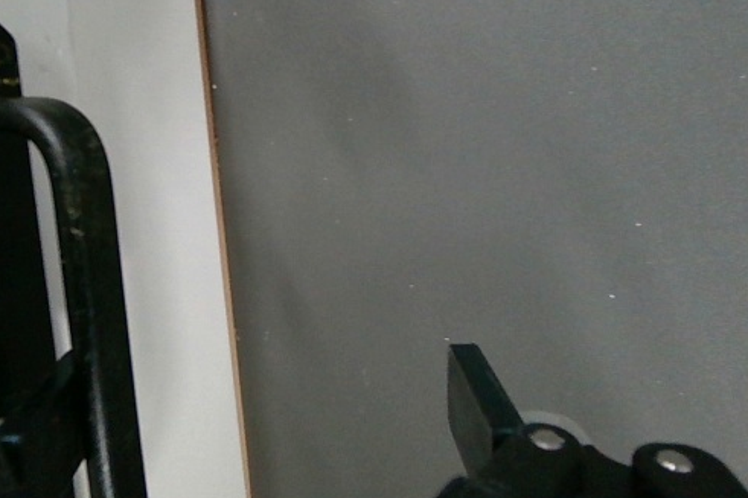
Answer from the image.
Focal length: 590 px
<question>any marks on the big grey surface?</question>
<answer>Yes, it has small white specks scattered across it.</answer>
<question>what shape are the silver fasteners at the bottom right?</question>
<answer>round</answer>
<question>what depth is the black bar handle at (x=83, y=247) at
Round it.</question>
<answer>Maybe 5in.</answer>
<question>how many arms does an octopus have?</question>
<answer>eight</answer>
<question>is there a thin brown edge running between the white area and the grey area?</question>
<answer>Yes, a thin brown strip runs along that boundary.</answer>
